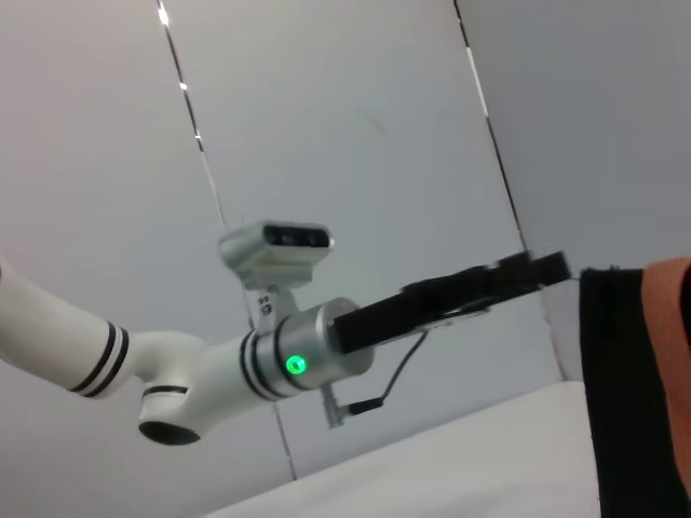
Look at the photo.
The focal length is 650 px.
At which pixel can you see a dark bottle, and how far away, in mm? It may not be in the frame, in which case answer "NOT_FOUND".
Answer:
NOT_FOUND
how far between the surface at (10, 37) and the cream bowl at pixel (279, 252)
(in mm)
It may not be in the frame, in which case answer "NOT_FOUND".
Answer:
NOT_FOUND
